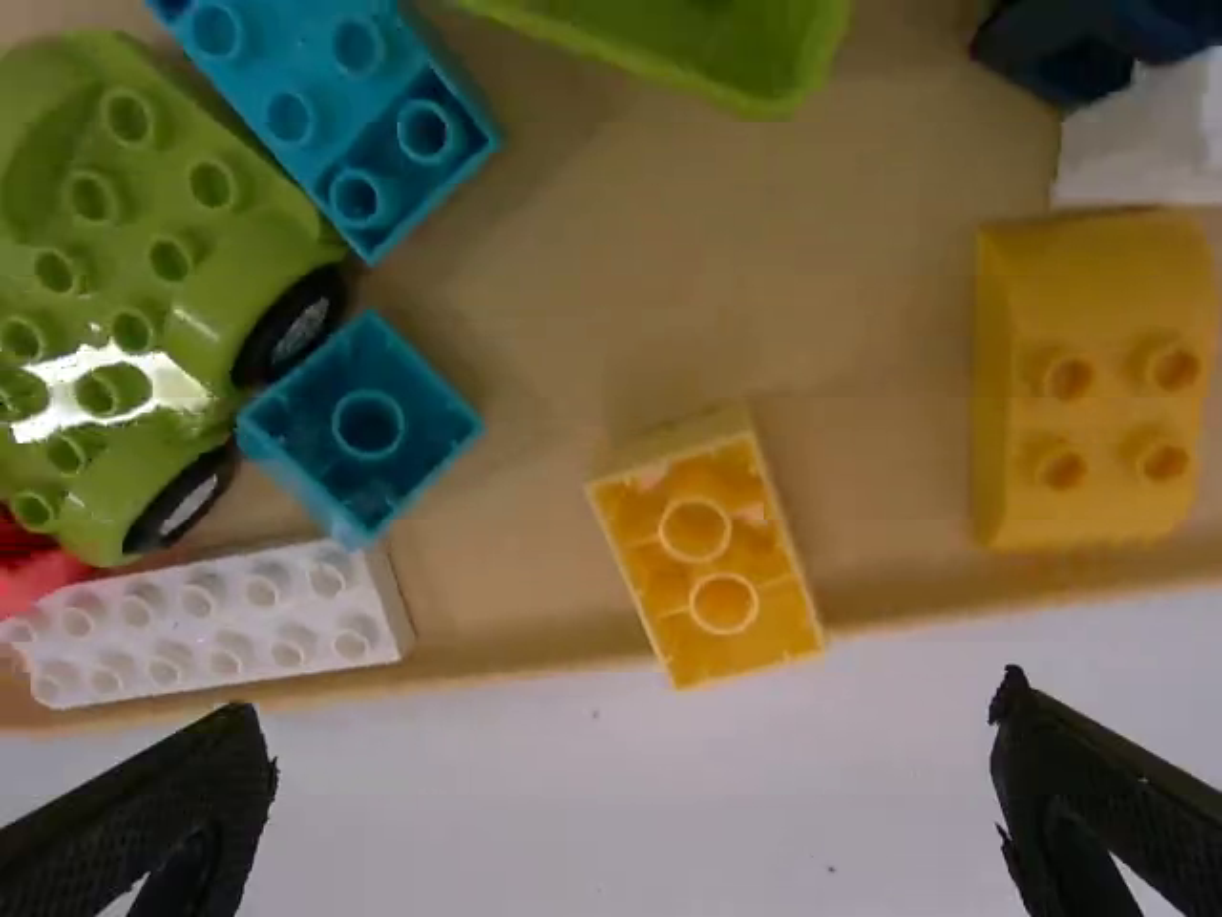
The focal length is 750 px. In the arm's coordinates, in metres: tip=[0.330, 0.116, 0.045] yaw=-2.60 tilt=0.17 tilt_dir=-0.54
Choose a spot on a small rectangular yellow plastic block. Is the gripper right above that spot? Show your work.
Small rectangular yellow plastic block: pixel (707, 558)
Going straight down, the gripper lands at: (652, 568)
Gap right in the image ~ 0.010 m
Gap up in the image ~ 0.003 m
Image right, in the arm's axes = (cos(yaw), sin(yaw)) = (cos(-2.60), sin(-2.60)) = (-0.857, -0.516)
Image up, in the arm's axes = (-sin(yaw), cos(yaw)) = (0.516, -0.857)
Move = gap right * image right + gap up * image up = 0.010 * (-0.857, -0.516) + 0.003 * (0.516, -0.857) = (-0.007, -0.008) m
Goal = tip + move = (0.330, 0.116) + (-0.007, -0.008) = (0.323, 0.108) m
Distance to move = sqrt((-0.007)**2 + (-0.008)**2) = 0.011 m
Lined up (within 0.02 m)? 0.011 < 0.02, so yes
